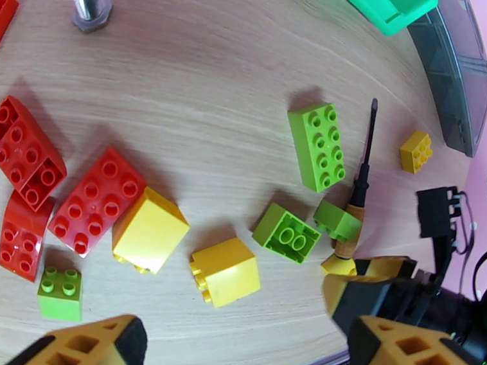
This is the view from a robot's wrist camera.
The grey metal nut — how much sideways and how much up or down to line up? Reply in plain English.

9.1 centimetres left and 12.3 centimetres up, then it's aligned.

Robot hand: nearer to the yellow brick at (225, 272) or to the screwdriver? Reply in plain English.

That would be the yellow brick.

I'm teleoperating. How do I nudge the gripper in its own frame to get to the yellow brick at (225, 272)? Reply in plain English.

Using the gripper's own axes, the move from the fingertips to the yellow brick at (225, 272) is 1.5 centimetres left, 3.9 centimetres down and 7.7 centimetres forward.

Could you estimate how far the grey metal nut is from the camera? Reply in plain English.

The camera is 10.6 centimetres from the grey metal nut.

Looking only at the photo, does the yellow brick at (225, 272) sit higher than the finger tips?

Yes.

